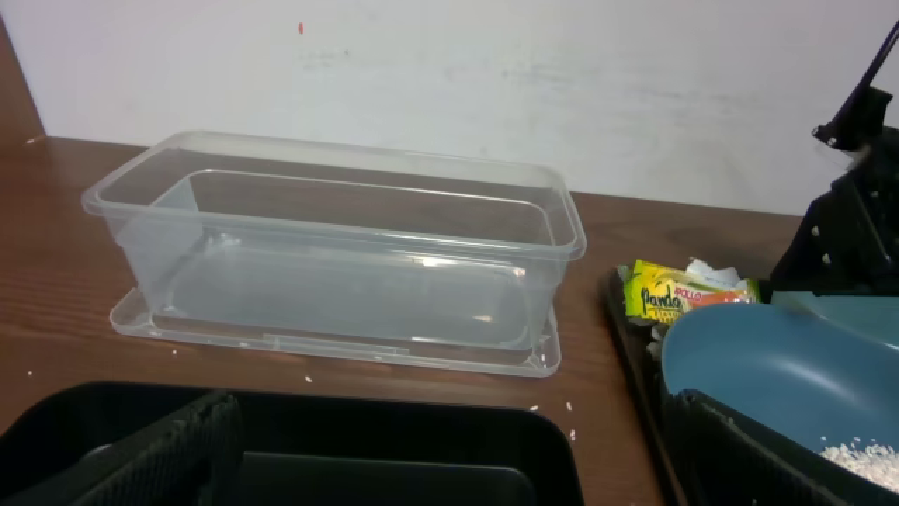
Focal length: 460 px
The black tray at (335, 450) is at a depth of 0.256 meters.
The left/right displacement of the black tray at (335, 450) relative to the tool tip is 0.065 meters left.
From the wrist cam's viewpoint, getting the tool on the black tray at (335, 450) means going down.
